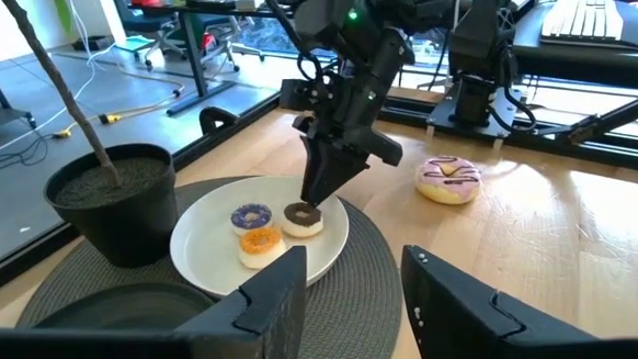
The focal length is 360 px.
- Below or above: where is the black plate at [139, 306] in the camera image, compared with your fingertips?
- below
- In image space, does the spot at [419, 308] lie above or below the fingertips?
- below
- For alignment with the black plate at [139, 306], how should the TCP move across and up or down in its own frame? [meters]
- left 0.172 meters / down 0.147 meters
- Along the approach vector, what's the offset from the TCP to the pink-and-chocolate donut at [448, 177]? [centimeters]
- 34.5 centimeters
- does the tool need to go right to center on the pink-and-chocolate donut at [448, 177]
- yes
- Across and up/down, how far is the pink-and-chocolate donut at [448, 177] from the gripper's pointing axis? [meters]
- right 0.162 meters / down 0.072 meters
